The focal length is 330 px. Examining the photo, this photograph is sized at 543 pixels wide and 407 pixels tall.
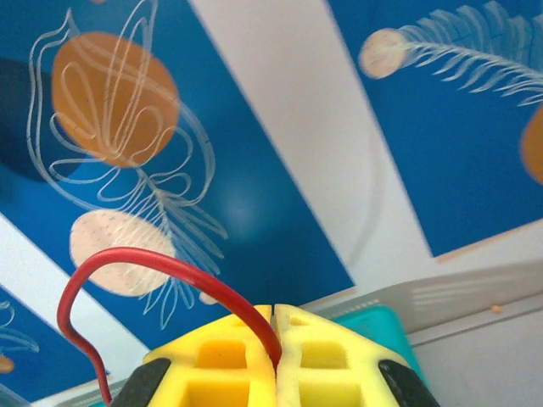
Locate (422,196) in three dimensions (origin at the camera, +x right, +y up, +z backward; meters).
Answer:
(0.208, 0.010, -0.453)

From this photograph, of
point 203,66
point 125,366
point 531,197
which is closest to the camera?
point 203,66

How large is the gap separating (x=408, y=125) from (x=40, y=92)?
17.91 inches

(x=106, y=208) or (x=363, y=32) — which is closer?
(x=363, y=32)

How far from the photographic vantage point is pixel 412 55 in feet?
1.207

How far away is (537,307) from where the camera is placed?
1.658 feet

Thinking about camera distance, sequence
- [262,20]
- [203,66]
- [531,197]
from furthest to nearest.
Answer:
[531,197]
[203,66]
[262,20]

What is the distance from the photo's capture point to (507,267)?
50.7 cm

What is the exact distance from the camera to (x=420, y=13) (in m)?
0.347

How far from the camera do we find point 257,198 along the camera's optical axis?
1.534ft

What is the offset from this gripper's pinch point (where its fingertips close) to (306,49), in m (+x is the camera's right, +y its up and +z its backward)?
(0.040, 0.205, -0.276)

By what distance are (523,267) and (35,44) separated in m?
0.727

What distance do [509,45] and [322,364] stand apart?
430mm

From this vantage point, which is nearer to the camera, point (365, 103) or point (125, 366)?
point (365, 103)

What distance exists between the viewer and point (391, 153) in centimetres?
42.5

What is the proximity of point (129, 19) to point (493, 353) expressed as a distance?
0.646 m

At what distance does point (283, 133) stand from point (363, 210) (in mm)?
159

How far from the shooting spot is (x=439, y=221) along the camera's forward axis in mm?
472

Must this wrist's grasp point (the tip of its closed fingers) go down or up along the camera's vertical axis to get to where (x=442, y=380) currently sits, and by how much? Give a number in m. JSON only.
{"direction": "down", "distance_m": 0.225}

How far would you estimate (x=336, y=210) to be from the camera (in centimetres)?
47.1

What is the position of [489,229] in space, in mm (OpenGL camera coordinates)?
(315, -37, -475)

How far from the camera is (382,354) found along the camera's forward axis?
6.8 cm

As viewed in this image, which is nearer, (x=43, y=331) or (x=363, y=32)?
(x=363, y=32)

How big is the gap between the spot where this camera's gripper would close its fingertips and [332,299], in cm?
49.0

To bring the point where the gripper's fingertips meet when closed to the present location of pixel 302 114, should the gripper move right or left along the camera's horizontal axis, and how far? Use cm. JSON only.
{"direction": "right", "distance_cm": 3.8}

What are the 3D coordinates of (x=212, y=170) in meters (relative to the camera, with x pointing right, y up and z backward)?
(-0.077, 0.044, -0.449)

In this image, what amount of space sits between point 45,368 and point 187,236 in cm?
48.8
